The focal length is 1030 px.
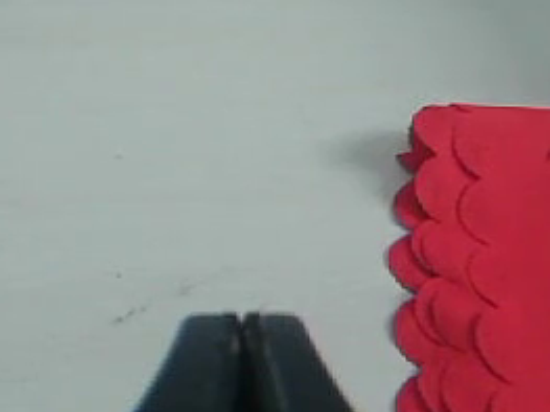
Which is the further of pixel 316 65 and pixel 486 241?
pixel 316 65

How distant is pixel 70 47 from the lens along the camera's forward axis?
0.56 meters

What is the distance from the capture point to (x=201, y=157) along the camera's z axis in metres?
0.48

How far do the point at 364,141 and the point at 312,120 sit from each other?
3.0cm

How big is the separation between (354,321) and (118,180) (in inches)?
5.21

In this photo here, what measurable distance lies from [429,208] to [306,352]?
0.35 meters

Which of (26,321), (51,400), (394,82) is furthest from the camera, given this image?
(394,82)

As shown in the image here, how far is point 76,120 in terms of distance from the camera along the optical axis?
0.51 metres

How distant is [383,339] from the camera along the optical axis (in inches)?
15.75

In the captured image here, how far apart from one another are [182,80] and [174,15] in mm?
69

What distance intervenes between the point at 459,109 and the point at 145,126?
0.499 feet

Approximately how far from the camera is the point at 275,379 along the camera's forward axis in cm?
10.0

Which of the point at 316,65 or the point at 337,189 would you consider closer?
the point at 337,189

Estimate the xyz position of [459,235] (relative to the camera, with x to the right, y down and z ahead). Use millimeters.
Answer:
(78, 12, 442)

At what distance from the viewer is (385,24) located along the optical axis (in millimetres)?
588

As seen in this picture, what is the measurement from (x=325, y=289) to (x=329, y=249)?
0.076ft

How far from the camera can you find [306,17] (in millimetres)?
590

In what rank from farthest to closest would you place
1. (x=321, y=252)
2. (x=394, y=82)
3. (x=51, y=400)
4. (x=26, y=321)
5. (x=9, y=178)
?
(x=394, y=82) → (x=9, y=178) → (x=321, y=252) → (x=26, y=321) → (x=51, y=400)

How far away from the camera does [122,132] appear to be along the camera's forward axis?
1.637ft

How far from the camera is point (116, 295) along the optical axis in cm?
41.3

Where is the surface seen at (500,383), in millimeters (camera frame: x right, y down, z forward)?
(81, 63, 381)

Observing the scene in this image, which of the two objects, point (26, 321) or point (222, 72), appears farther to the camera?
point (222, 72)

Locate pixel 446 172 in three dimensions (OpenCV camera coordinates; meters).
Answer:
(0.077, -0.015, 0.464)
